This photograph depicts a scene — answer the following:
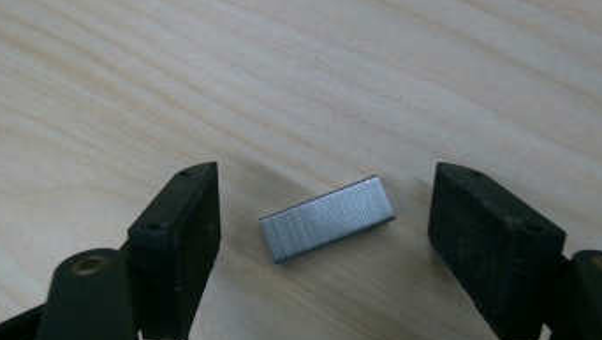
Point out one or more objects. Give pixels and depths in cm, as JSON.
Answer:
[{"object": "staple strip", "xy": [326, 217], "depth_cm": 10.0}]

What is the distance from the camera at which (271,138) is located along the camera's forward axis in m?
0.115

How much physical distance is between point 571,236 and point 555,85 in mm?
43

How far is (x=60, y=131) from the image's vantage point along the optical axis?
0.121m

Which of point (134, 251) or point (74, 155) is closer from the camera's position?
point (134, 251)

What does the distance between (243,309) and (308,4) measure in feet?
0.311

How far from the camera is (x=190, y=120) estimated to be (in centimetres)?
11.8

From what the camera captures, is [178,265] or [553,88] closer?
[178,265]

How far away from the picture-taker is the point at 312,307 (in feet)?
0.348

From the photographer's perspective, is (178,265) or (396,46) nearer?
(178,265)

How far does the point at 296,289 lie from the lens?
0.352 feet

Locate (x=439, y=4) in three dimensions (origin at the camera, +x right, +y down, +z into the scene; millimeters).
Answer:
(43, -51, 118)

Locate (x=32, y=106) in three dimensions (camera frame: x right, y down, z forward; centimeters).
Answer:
(-8.9, -2.1, 12.4)

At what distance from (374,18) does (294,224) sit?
0.225 ft

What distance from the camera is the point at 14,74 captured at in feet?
0.414

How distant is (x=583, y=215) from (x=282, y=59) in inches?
3.78

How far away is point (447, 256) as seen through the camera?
8.9 cm

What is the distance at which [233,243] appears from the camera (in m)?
0.111
